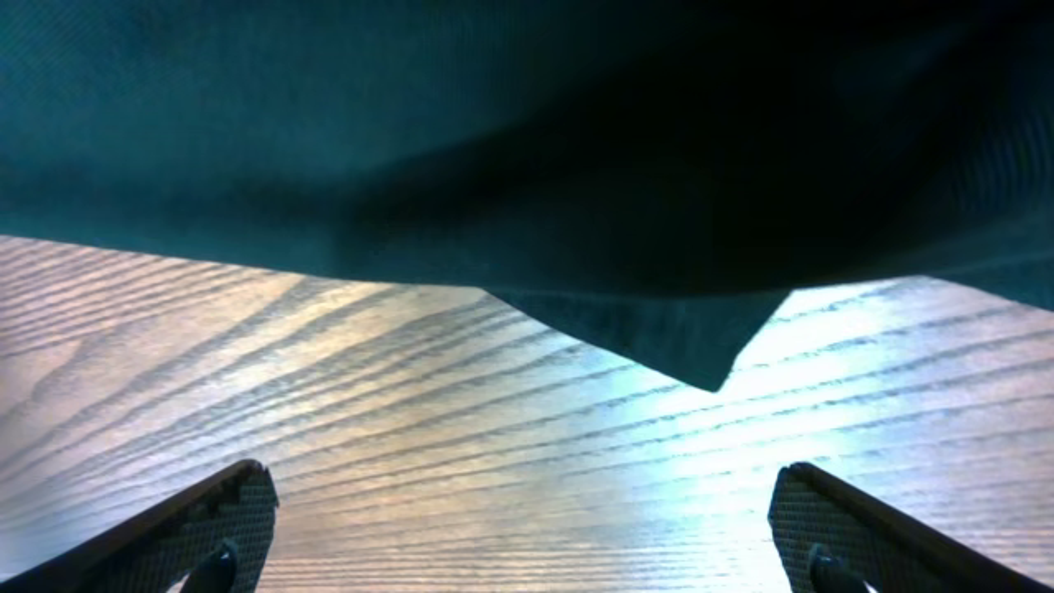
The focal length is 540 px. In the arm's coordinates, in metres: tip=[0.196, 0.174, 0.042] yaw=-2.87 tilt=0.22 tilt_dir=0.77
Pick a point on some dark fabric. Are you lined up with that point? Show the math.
Dark fabric: at (236, 157)
Where the gripper would land: (559, 333)
Gap right in the picture ≈ -0.084 m
Gap up in the picture ≈ 0.041 m
Picture right, in the arm's axes = (cos(yaw), sin(yaw)) = (cos(-2.87), sin(-2.87)) = (-0.963, -0.268)
Picture up, in the arm's axes = (-sin(yaw), cos(yaw)) = (0.268, -0.963)
Move = gap right × picture right + gap up × picture up = -0.084 × (-0.963, -0.268) + 0.041 × (0.268, -0.963) = (0.092, -0.017) m
New position = tip + move = (0.196, 0.174) + (0.092, -0.017) = (0.288, 0.157) m
Length of the move = √(0.092² + (-0.017)²) = 0.094 m
Lined up (within 0.02 m)? 0.094 ≥ 0.02, so no
